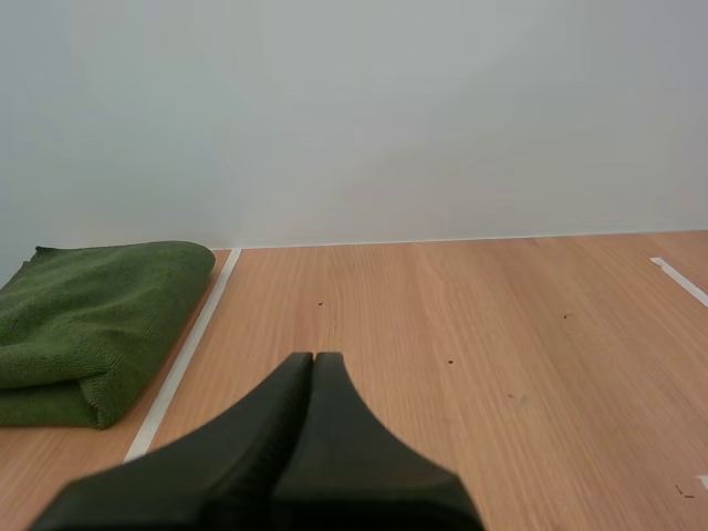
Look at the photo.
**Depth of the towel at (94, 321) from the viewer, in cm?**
31.0

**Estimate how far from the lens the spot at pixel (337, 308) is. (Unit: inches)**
15.3

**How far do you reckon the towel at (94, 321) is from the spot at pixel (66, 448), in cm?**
8.5

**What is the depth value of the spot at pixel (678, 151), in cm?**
44.0

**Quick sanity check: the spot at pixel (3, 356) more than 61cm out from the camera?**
nope

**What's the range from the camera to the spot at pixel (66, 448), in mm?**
271

